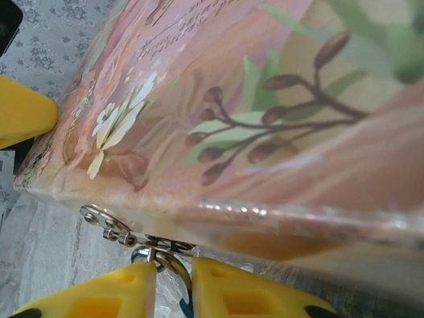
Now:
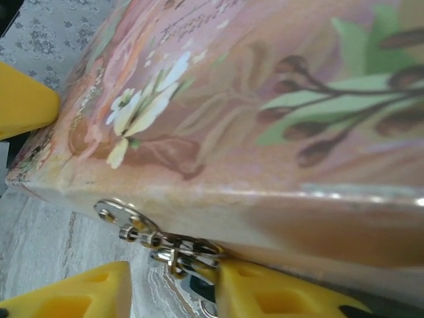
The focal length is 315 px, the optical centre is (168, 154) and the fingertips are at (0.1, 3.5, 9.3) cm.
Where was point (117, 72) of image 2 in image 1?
[105, 85]
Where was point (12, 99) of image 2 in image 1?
[15, 110]
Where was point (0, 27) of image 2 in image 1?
[1, 45]
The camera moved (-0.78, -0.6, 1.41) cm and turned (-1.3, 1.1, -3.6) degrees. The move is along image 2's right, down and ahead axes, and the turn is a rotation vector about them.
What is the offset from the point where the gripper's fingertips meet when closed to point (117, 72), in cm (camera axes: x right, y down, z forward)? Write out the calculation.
In image 1: (105, 85)
Lens distortion: small
With the camera's turn undone = (105, 85) rotated by (1.3, -1.1, 3.6) degrees = (103, 73)
Parallax in x = 103 − 117 = -14 px
Pixels from centre = 103 − 168 = -65 px
Depth = (focal length × move right − pixels from centre × move ahead) ÷ parallax = (315 × (-0.78) − (-65) × 1.41) ÷ (-14) = (-245.7 − (-91.65)) ÷ (-14) = -154.05 ÷ (-14) = 11.0 cm
Right of the camera = (x − centre x) × depth ÷ focal length = (117 − 168) × 11.0 ÷ 315 = -1.8 cm
Down from the camera = (y − centre y) × depth ÷ focal length = (72 − 154) × 11.0 ÷ 315 = -2.9 cm
From the fingertips = (right, down, depth) − fingertips = (-1.8, -2.9, 11.0) − (0.1, 3.5, 9.3) = (-1.9, -6.4, 1.7) cm
Between the fingers? no
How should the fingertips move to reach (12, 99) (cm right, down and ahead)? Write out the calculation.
In image 1: (15, 110)
Lens distortion: small
With the camera's turn undone = (15, 110) rotated by (1.3, -1.1, 3.6) degrees = (10, 92)
Parallax in y = 92 − 99 = -7 px, too small to triangulate
Estimated depth ≈ 13.5 cm
Right of the camera = (x − centre x) × depth ÷ focal length = (12 − 168) × 13.5 ÷ 315 = -6.7 cm
Down from the camera = (y − centre y) × depth ÷ focal length = (99 − 154) × 13.5 ÷ 315 = -2.4 cm
From the fingertips = (right, down, depth) − fingertips = (-6.7, -2.4, 13.5) − (0.1, 3.5, 9.3) = (-6.8, -5.9, 4.2) cm
Between the fingers? no
